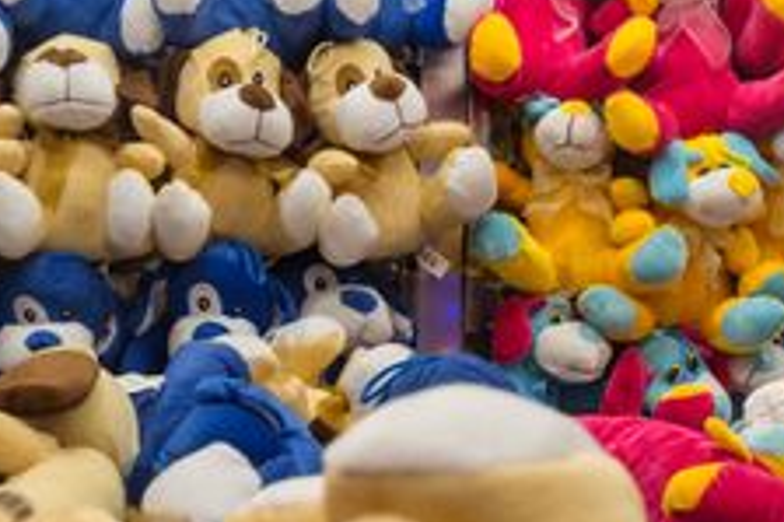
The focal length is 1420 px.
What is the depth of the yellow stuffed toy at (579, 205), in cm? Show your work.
Opposite edges: (499, 170), (686, 266)
Physical span ≈ 21.8 cm
Span in pixels = √((686 - 499)² + (266 - 170)²) = 210 px
Depth = focal length · physical span / span in pixels = 1420 · 21.8 / 210 = 147.4 cm
